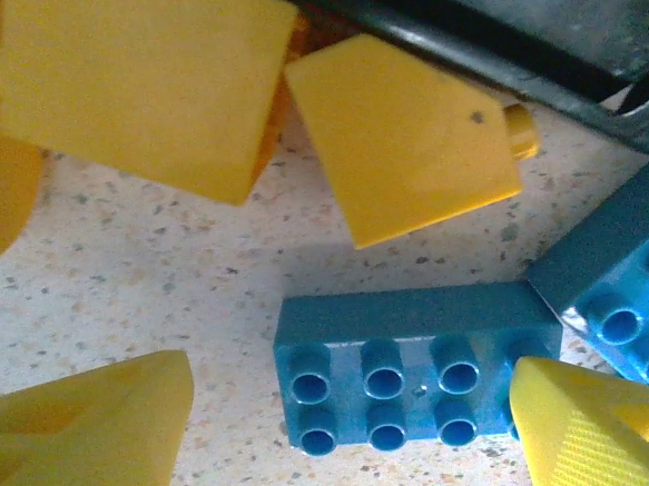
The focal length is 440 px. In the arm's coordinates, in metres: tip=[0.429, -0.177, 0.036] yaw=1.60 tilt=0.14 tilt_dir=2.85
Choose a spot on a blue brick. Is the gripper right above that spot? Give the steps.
Blue brick: pixel (391, 368)
Going straight down, the gripper lands at: (350, 363)
Offset right in the picture ≈ 0.009 m
Offset up in the picture ≈ 0.003 m
Picture right, in the arm's axes = (cos(yaw), sin(yaw)) = (cos(1.60), sin(1.60)) = (-0.029, 1.000)
Picture up, in the arm's axes = (-sin(yaw), cos(yaw)) = (-1.000, -0.029)
Move = offset right * picture right + offset up * picture up = 0.009 * (-0.029, 1.000) + 0.003 * (-1.000, -0.029) = (-0.003, 0.009) m
New position = tip + move = (0.429, -0.177) + (-0.003, 0.009) = (0.426, -0.168) m
Distance to move = sqrt((-0.003)^2 + 0.009^2) = 0.009 m
Lined up (within 0.02 m)? 0.009 < 0.02, so yes
